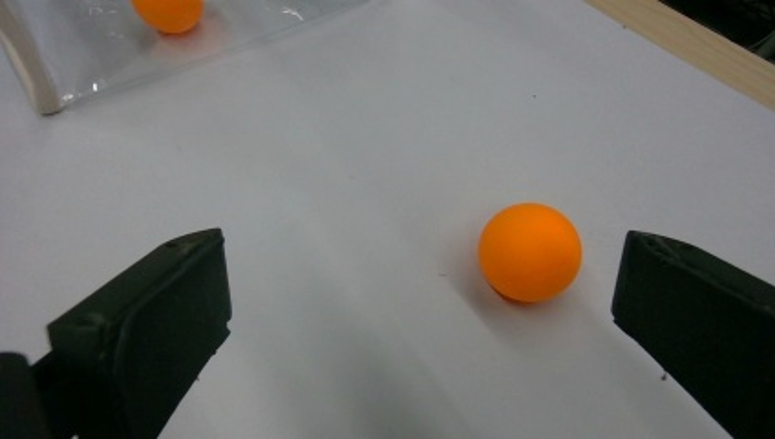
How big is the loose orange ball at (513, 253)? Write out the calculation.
True size ≈ 3.9 cm
Endpoints: (477, 253), (582, 253)
Size in the image = 582 - 477 = 105 px
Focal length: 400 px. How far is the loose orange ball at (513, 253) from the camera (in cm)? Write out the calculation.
Distance = focal length · true size / size in the image = 400 · 3.9 / 105 = 14.9 cm
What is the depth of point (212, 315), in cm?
7.7
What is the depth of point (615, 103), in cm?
23.7
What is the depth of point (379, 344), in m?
0.16
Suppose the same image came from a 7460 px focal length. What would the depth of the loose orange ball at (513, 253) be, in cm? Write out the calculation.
Distance = focal length · true size / size in the image = 7460 · 3.9 / 105 = 277.1 cm
